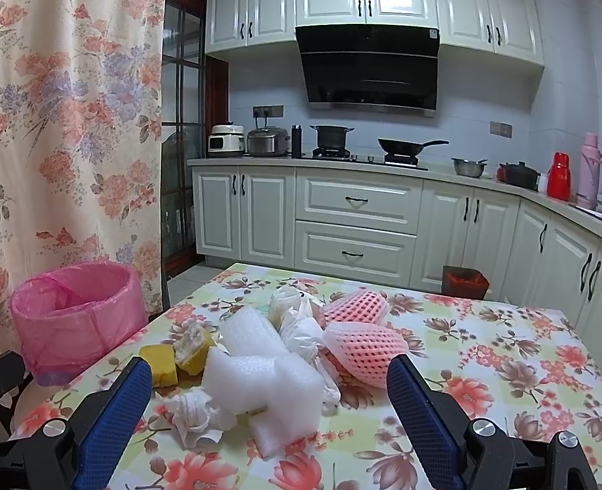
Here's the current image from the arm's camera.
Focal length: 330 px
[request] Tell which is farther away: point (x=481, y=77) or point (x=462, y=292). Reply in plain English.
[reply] Checking point (x=481, y=77) against point (x=462, y=292), the farther from the camera turns out to be point (x=481, y=77).
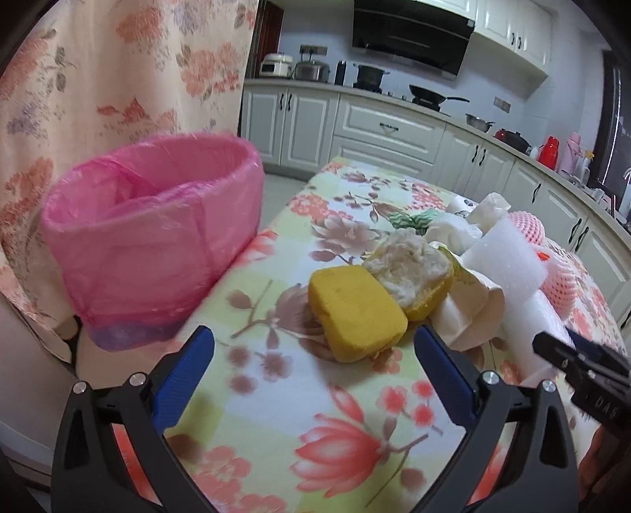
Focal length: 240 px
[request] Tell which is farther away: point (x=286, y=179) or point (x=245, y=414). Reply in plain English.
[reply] Checking point (x=286, y=179) against point (x=245, y=414), the farther from the camera turns out to be point (x=286, y=179).
